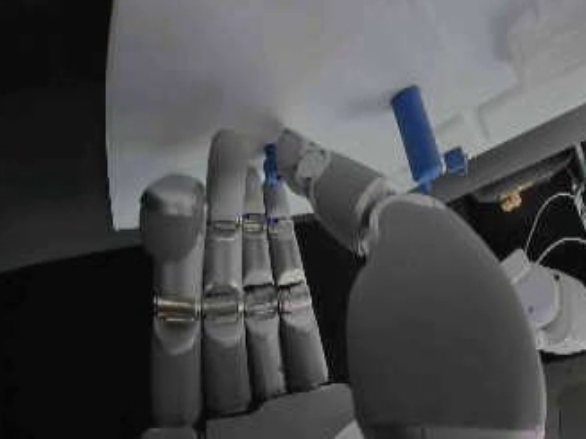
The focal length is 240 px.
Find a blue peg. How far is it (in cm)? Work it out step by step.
Pixel: (414, 133)
Edges: (403, 90), (431, 181)
Size in pixels = √((431 - 403)² + (181 - 90)²) = 95 px
Actual size ≈ 4.1 cm
Depth = focal length · actual size / size in pixels = 240 · 4.1 / 95 = 10.4 cm
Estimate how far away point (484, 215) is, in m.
2.519
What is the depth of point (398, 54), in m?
0.100
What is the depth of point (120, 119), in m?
0.070
